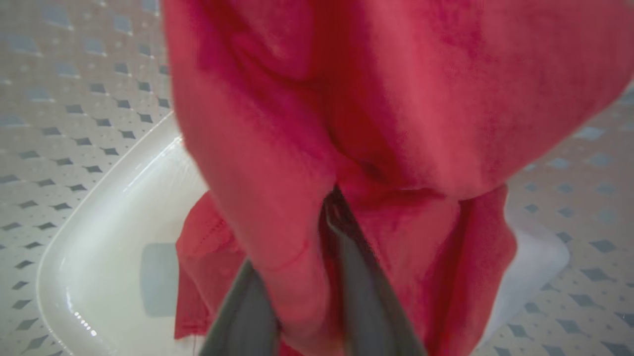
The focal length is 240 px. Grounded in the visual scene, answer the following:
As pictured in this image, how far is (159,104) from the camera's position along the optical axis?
0.444 ft

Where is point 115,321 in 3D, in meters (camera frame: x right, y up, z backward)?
(-0.123, -0.093, -0.141)

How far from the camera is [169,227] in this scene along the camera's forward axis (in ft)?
0.486

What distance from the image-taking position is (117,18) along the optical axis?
88 millimetres

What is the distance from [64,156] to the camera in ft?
0.376

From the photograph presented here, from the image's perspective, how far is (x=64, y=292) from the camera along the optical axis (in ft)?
0.438

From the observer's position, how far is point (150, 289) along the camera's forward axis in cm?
14.6

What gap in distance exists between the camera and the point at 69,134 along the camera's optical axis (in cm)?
11.0

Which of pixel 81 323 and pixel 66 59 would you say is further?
pixel 81 323

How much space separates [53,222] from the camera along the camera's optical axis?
129mm

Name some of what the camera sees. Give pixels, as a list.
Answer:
- red clothing (396, 99)

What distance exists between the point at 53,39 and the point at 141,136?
0.068 meters

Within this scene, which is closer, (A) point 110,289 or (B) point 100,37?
(B) point 100,37

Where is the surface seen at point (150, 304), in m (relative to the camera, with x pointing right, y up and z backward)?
(-0.103, -0.084, -0.146)

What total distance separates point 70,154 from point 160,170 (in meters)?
0.042

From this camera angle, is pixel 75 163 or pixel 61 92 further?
pixel 75 163

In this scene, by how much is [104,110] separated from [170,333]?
0.443 feet

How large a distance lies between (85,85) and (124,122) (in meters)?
0.031
